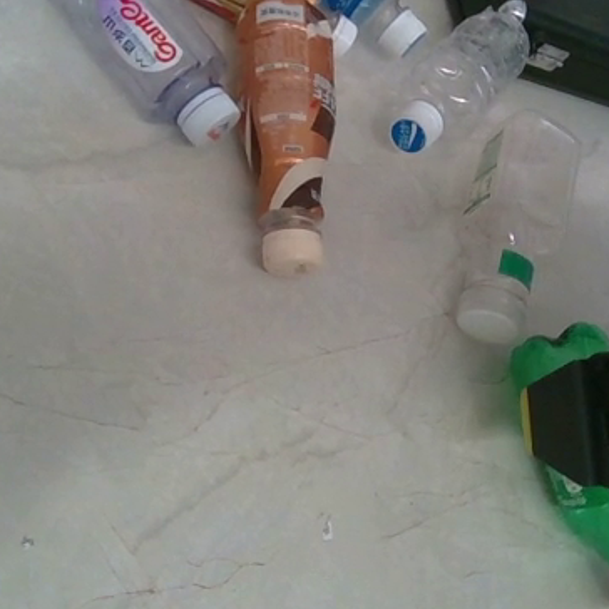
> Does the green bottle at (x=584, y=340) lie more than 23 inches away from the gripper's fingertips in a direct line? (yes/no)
No
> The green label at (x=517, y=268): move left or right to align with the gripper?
Left
